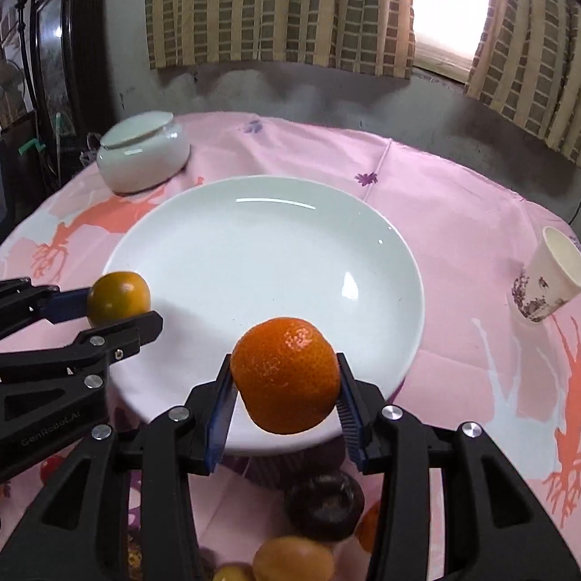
How far off is the mandarin located at <284, 364> from whoever took this picture (m)? Digits only.
=> 0.088
The mandarin located at <284, 364>: how wide (m)? Digits only.
=> 0.037
